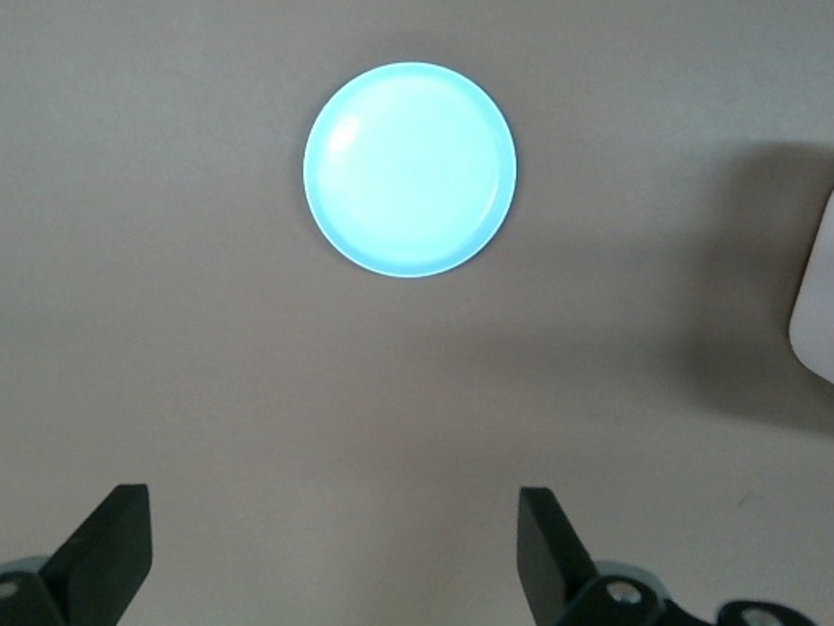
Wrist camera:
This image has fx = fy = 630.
In a straight line, how far is the light blue plate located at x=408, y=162 from the fingertips (centimetres)?

roughly 42.6 centimeters

